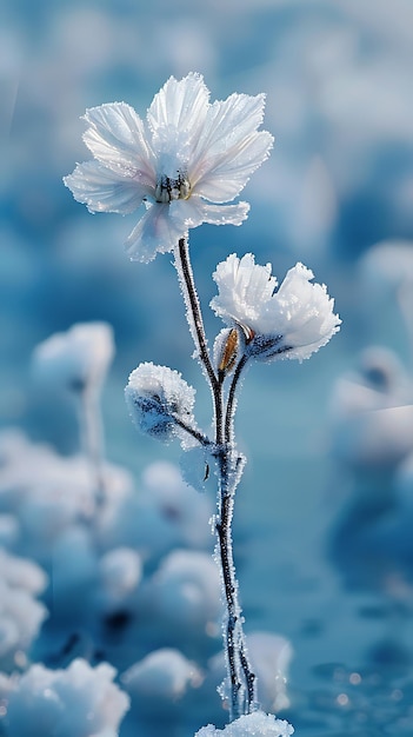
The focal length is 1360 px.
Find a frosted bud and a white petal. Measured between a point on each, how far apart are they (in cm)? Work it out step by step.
Frosted bud: pixel (160, 402), depth: about 27.5 cm
White petal: pixel (230, 147), depth: about 26.5 cm
Offset across the image: about 5.2 cm
Depth offset = 27.5 - 26.5 = 1.0 cm
Total distance = sqrt(offset across the image^2 + depth offset^2) = sqrt(5.2^2 + 1.0^2) = 5.3 cm
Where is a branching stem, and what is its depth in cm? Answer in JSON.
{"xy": [225, 490], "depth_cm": 27.5}
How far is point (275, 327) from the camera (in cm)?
26.3
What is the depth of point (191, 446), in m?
0.275
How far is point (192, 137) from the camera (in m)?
0.266
